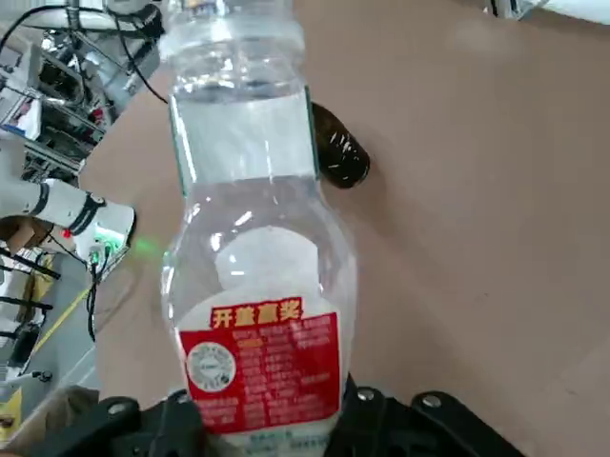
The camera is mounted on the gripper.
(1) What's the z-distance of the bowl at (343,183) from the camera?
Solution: This photo doesn't show any bowl.
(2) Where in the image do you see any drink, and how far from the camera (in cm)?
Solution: (260,314), 9.0 cm
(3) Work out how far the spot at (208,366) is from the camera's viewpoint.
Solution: 9.1 cm.
